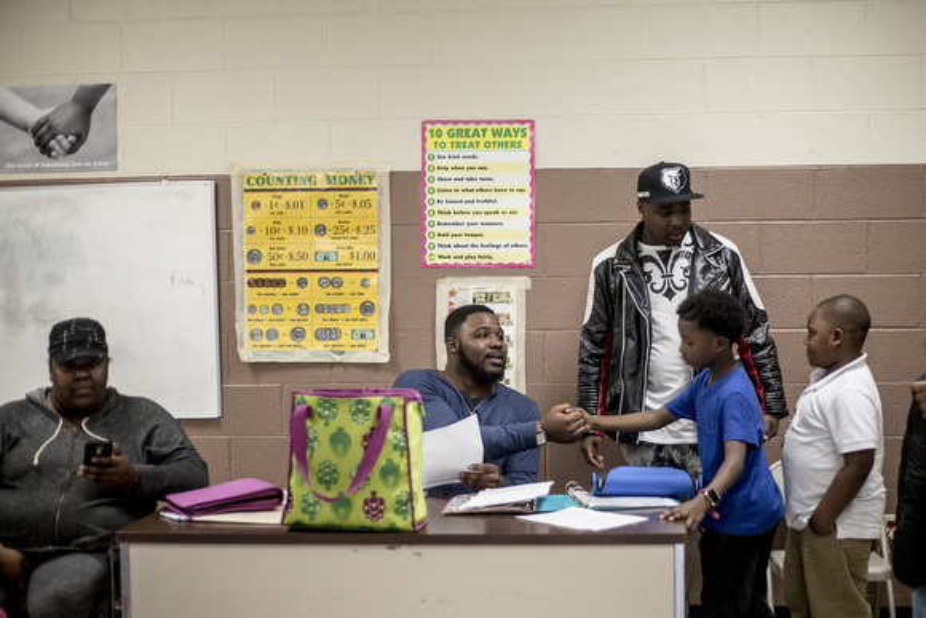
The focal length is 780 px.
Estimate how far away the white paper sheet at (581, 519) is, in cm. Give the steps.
Opposite edges: (516, 517), (646, 520)
Physical span ≈ 32.9 cm
Span in pixels = sqrt((646 - 516)^2 + (520 - 517)^2) = 130 px
Distance from the camera = focal length * physical span / span in pixels = 780 * 32.9 / 130 = 197.4 cm
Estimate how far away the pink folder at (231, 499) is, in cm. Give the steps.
Opposite edges: (166, 502), (283, 491)
Physical span ≈ 31.9 cm
Span in pixels = sqrt((283 - 166)^2 + (502 - 491)^2) = 118 px
Distance from the camera = focal length * physical span / span in pixels = 780 * 31.9 / 118 = 210.9 cm
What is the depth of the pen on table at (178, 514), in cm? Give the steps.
Opposite edges: (160, 509), (190, 521)
Physical span ≈ 8.5 cm
Span in pixels = sqrt((190 - 160)^2 + (521 - 509)^2) = 32 px
Distance from the camera = focal length * physical span / span in pixels = 780 * 8.5 / 32 = 207.2 cm
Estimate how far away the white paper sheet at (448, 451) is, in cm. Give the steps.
Opposite edges: (475, 413), (424, 489)
Physical span ≈ 27.5 cm
Span in pixels = sqrt((475 - 424)^2 + (489 - 413)^2) = 92 px
Distance from the camera = focal length * physical span / span in pixels = 780 * 27.5 / 92 = 233.2 cm
